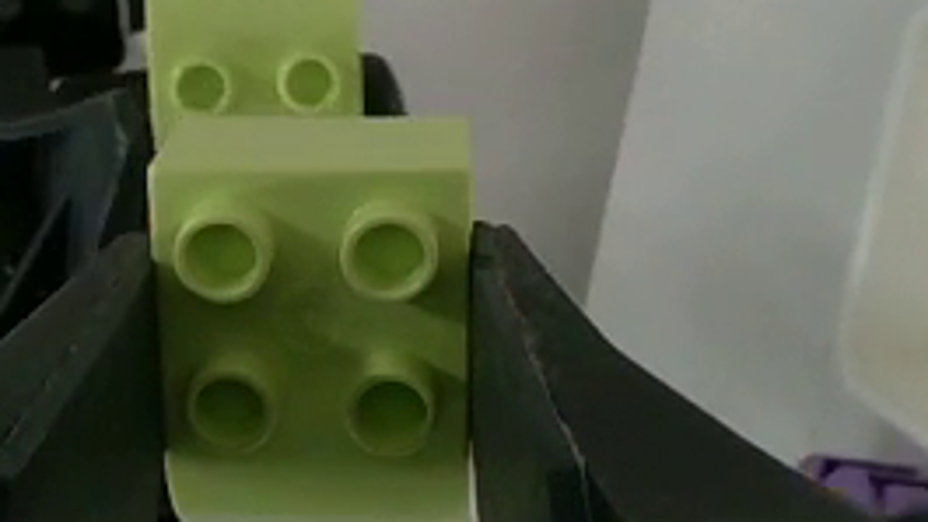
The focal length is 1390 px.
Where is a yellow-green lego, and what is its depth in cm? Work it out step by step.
Position in the image: (211, 47)
Edges: (147, 34), (357, 27)
Apparent span = √((357 - 147)² + (34 - 27)²) = 210 px
True span ≈ 3.3 cm
Distance = focal length · true span / apparent span = 1390 · 3.3 / 210 = 21.8 cm
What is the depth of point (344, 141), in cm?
14.3
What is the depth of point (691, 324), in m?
0.60
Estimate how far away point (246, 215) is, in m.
0.13
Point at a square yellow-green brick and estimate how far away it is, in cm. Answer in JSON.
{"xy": [313, 239], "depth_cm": 13.6}
